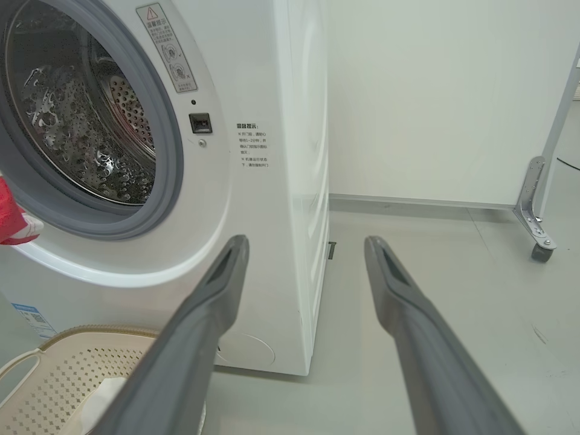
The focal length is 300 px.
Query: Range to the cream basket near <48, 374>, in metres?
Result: It's about 0.45 metres away.
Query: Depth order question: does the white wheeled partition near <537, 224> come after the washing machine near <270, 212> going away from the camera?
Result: yes
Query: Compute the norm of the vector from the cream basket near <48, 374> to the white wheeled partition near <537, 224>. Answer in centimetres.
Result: The distance is about 111 centimetres.
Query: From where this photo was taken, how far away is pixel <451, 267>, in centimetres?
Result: It's 75 centimetres away.
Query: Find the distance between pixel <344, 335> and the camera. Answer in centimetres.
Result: Its depth is about 60 centimetres.
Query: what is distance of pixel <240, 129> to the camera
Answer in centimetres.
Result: Approximately 28 centimetres.
